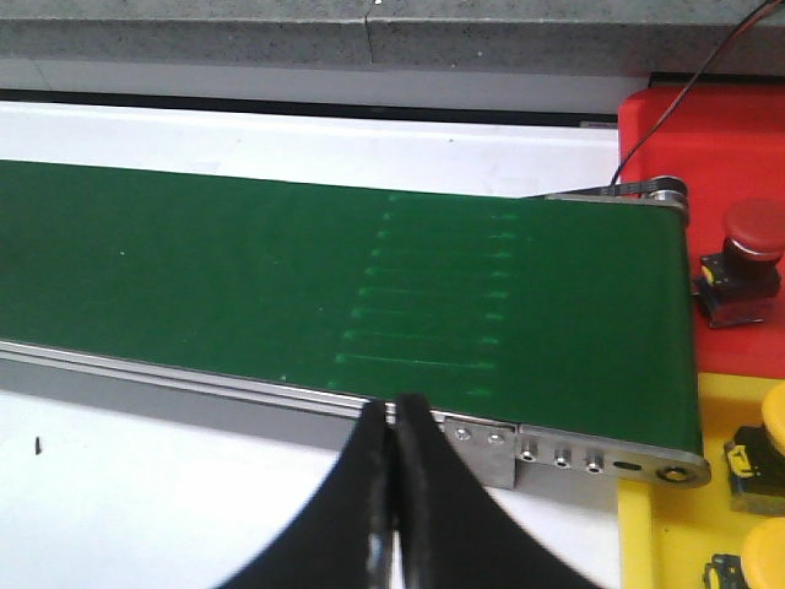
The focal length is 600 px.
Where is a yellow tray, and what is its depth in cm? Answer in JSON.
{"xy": [671, 528], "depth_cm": 29.9}
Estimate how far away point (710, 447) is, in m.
0.319
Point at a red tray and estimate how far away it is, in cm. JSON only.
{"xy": [720, 141], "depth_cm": 46.9}
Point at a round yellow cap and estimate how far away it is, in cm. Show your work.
Pixel: (775, 398)
Edge pixels: (773, 389), (773, 444)
Span in the image = 444 − 389 = 55 px
Actual span ≈ 2.3 cm
Distance = focal length × actual span ÷ span in the image = 600 × 2.3 ÷ 55 = 25.1 cm
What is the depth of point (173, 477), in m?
0.354
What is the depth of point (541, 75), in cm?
48.6
